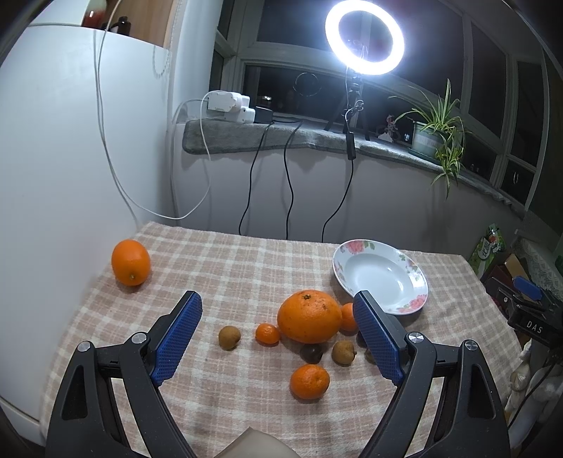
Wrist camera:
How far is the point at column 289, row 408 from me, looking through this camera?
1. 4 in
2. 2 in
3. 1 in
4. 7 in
4.
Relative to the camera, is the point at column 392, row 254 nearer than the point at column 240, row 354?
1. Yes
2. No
2.
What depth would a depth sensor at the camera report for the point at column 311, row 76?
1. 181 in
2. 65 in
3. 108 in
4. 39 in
4.
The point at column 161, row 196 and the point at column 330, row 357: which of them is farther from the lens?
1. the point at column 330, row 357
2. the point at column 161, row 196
2.
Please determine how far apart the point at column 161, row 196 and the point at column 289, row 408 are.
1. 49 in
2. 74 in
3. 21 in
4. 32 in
3.
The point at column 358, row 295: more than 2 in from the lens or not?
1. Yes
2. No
1.
